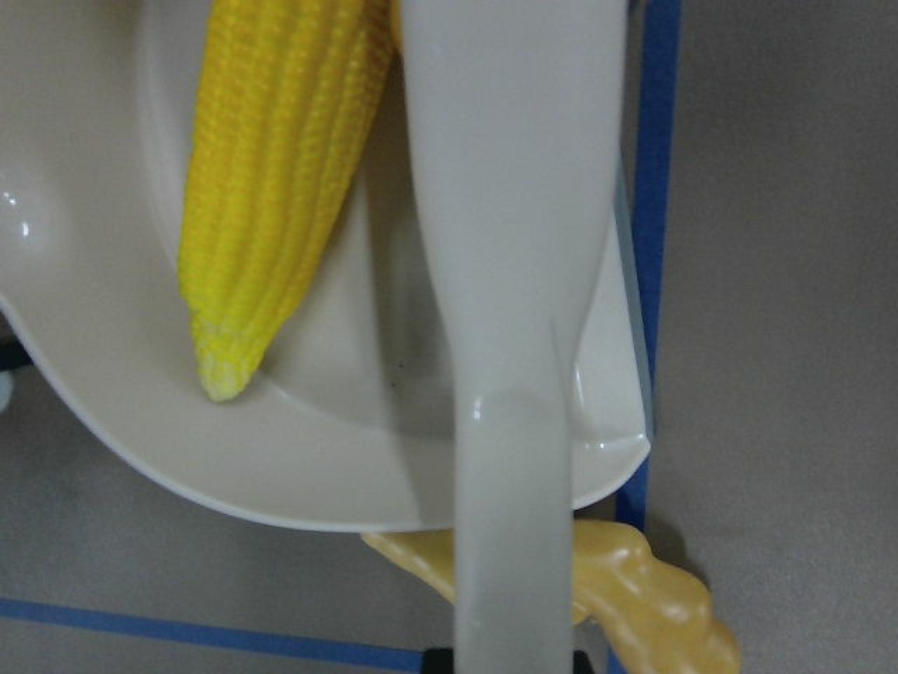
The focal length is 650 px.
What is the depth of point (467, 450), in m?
0.118
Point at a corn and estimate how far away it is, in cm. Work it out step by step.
Pixel: (295, 69)
Opposite edges: (187, 183), (340, 206)
Size in pixels = sqrt((340 - 187)**2 + (206 - 183)**2) = 155 px
Real size ~ 4.2 cm
Distance from the camera = focal length * real size / size in pixels = 650 * 4.2 / 155 = 17.6 cm
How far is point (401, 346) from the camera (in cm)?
22.7
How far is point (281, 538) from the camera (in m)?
0.259
